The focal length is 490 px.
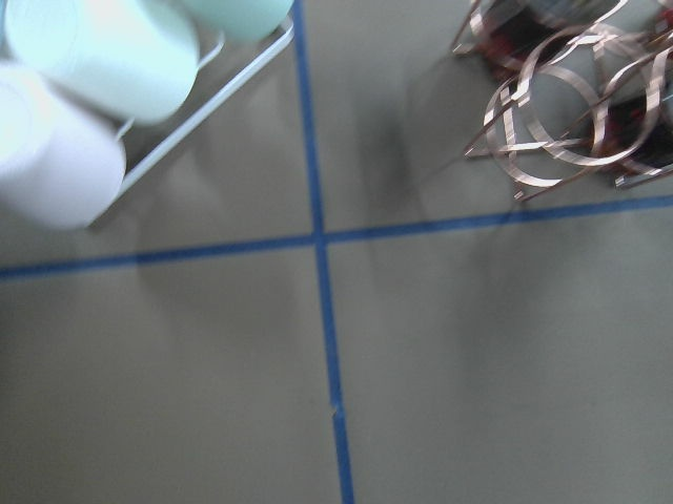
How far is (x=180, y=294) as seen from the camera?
390mm

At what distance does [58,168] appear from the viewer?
254mm

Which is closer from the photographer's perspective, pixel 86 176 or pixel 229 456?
pixel 86 176

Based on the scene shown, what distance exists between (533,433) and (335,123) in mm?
301

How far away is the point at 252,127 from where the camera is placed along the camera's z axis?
0.404 metres

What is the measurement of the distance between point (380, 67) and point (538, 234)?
7.64 inches

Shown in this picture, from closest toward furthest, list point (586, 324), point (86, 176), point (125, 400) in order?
point (86, 176) → point (125, 400) → point (586, 324)

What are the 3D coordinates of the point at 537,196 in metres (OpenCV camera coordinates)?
(0.169, -0.049, 0.413)

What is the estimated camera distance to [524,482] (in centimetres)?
39.2

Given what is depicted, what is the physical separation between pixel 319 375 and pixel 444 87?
0.262m

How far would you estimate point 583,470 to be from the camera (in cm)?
39.5

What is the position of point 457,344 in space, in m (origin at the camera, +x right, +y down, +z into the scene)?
(0.099, 0.074, 0.399)

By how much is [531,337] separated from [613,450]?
4.47 inches

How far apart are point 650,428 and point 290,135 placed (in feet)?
1.257

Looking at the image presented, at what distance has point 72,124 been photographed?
258mm

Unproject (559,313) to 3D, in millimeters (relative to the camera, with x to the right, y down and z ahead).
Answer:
(185, 49, 405)

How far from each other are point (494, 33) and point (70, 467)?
1.530 feet

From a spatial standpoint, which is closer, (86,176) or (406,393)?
(86,176)

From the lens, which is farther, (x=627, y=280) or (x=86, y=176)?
(x=627, y=280)

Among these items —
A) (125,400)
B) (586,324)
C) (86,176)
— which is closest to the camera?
(86,176)

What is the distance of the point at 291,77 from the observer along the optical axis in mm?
409

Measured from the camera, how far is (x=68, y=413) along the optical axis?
0.378m

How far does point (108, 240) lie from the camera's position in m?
0.390
